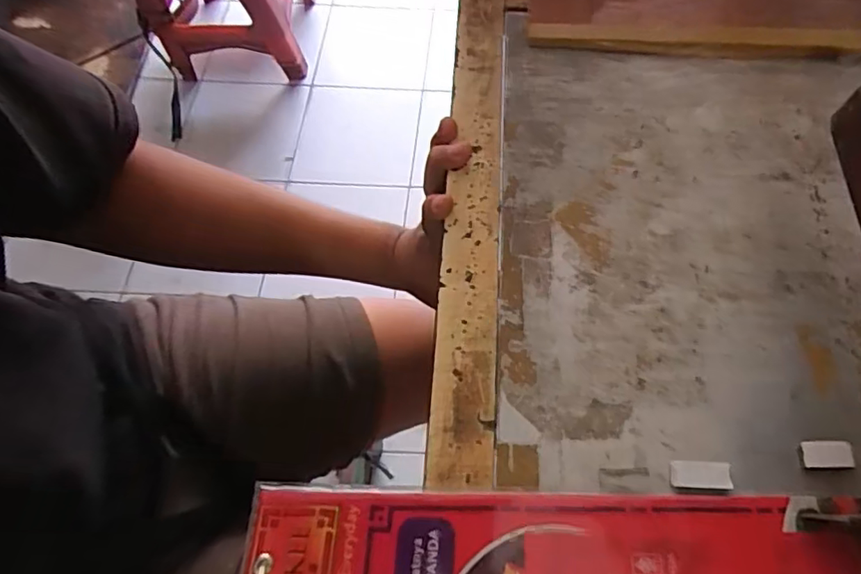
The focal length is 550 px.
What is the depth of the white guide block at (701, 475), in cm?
27.5
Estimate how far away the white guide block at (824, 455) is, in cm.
28.1
